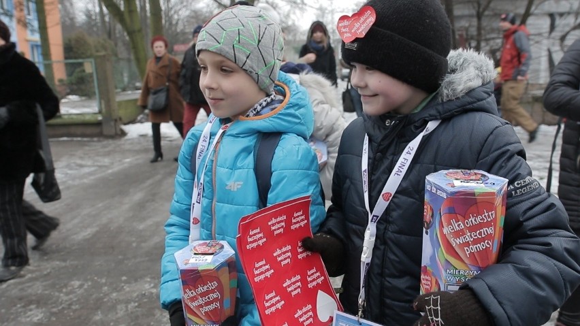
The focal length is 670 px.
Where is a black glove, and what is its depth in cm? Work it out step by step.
Position in the image: (327, 252)
Edge pixels: (314, 235), (343, 273)
Size in pixels = sqrt((343 - 314)^2 + (273 - 235)^2) = 48 px
Real size ≈ 9.6 cm
Depth = focal length * real size / size in pixels = 670 * 9.6 / 48 = 134.0 cm
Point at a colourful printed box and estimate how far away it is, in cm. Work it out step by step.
Position in the image: (460, 226)
Edge pixels: (442, 290), (476, 170)
Size in pixels = sqrt((476 - 442)^2 + (290 - 170)^2) = 125 px
Real size ≈ 20.9 cm
Depth = focal length * real size / size in pixels = 670 * 20.9 / 125 = 112.0 cm
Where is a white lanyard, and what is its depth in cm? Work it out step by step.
Position in the image: (383, 199)
Edge pixels: (359, 317), (429, 121)
Size in pixels = sqrt((429 - 359)^2 + (317 - 121)^2) = 208 px
Real size ≈ 39.8 cm
Depth = focal length * real size / size in pixels = 670 * 39.8 / 208 = 128.2 cm
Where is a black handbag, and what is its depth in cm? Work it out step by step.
Position in the image: (47, 174)
Edge pixels: (39, 105), (48, 202)
Size in pixels = sqrt((48 - 39)^2 + (202 - 105)^2) = 97 px
Real size ≈ 40.1 cm
Depth = focal length * real size / size in pixels = 670 * 40.1 / 97 = 277.0 cm
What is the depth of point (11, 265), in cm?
260.3
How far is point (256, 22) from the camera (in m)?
1.484
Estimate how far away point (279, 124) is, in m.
1.466
